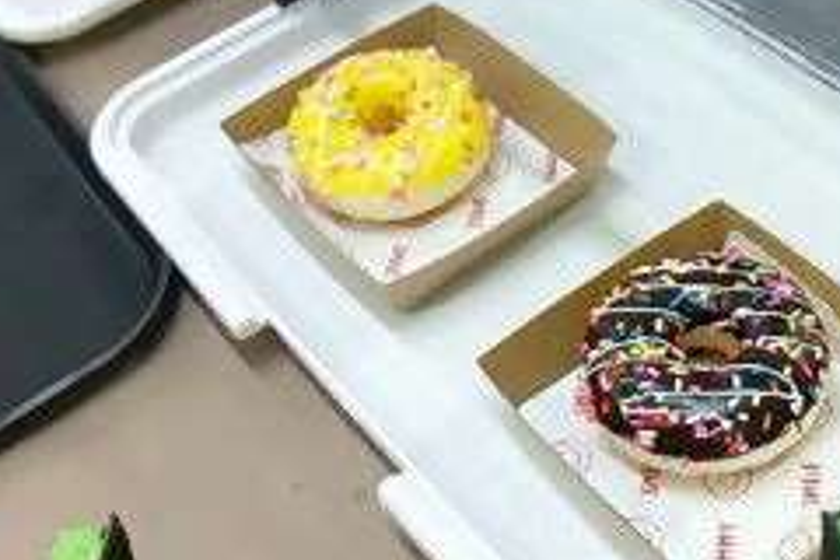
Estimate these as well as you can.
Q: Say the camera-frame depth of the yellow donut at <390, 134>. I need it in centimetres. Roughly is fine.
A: The depth is 57 cm.
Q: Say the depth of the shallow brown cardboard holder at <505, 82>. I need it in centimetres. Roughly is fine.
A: The depth is 60 cm.
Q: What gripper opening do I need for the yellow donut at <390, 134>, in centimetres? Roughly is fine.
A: About 9 cm, judging by the image.
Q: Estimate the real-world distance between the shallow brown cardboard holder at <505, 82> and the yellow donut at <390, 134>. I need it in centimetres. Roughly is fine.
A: About 7 cm apart.
